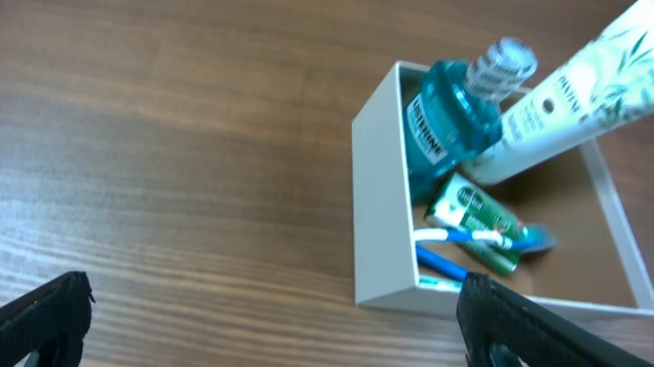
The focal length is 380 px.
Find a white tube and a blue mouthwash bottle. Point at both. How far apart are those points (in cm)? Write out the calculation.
White tube: pixel (595, 96), depth ≈ 26.9 cm
Blue mouthwash bottle: pixel (453, 124), depth ≈ 28.2 cm
Offset across the image ≈ 9.7 cm
Depth offset = 28.2 - 26.9 = 1.3 cm
Total distance = sqrt(offset across the image^2 + depth offset^2) = sqrt(9.7^2 + 1.3^2) = 9.8 cm
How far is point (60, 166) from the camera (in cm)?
32.8
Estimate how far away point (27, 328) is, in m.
0.072
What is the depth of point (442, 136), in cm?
29.3
